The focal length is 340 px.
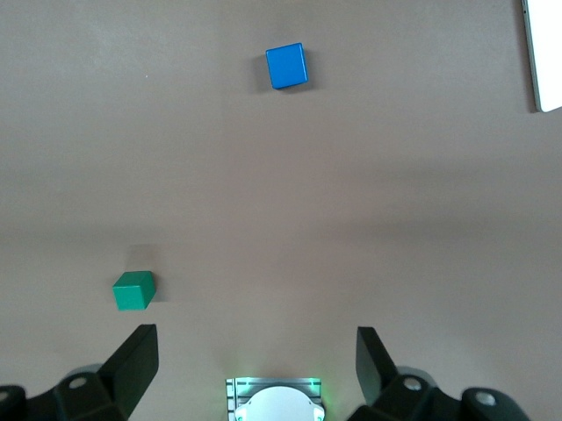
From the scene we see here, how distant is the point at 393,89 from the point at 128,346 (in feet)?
1.639

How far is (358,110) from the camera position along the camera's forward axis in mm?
517

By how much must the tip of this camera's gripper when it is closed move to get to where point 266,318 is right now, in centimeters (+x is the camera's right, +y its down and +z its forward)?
(-2.1, 14.4, 48.1)

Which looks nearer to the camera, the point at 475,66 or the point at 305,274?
the point at 475,66

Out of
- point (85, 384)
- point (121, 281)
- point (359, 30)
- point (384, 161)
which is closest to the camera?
point (85, 384)

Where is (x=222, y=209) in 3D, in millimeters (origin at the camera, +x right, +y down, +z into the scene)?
(-101, -4, 569)

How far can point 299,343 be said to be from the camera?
66.5 cm

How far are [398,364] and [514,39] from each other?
0.601 m

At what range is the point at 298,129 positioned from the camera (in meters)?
0.526

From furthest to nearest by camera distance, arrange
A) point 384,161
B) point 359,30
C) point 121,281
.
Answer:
point 121,281 → point 384,161 → point 359,30

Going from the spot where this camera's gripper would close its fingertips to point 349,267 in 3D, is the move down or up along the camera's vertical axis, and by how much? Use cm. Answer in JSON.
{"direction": "down", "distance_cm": 4.1}

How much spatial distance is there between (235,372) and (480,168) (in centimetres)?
59.4

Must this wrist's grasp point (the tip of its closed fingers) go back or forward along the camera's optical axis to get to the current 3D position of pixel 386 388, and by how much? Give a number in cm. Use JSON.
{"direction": "back", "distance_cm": 5.7}

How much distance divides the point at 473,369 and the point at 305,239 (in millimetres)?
460

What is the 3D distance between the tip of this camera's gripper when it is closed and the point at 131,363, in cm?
6.1

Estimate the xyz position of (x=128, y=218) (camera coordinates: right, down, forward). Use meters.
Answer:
(-0.262, 0.012, 0.574)

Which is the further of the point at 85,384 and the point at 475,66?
the point at 475,66

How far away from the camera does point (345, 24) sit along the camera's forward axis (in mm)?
478

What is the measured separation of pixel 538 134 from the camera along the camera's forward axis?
53.1 centimetres

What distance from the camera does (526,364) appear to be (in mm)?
687

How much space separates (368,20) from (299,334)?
21.56 inches

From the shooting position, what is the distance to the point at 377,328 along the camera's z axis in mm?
654

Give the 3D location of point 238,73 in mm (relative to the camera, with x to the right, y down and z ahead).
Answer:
(-66, -204, 498)

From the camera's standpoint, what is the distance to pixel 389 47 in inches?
19.20

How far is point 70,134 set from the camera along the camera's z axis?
52.6cm

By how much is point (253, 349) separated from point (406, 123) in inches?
19.74
